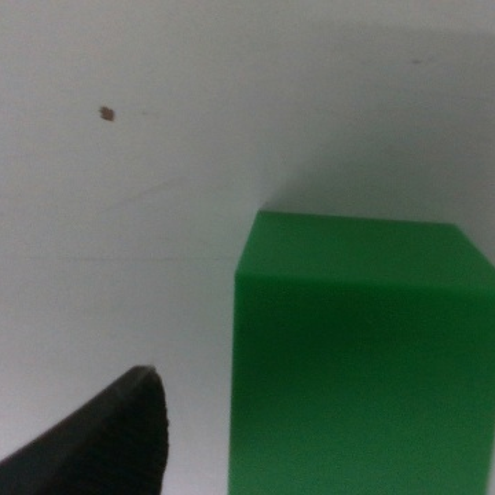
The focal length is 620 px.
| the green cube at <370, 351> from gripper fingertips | 12mm |
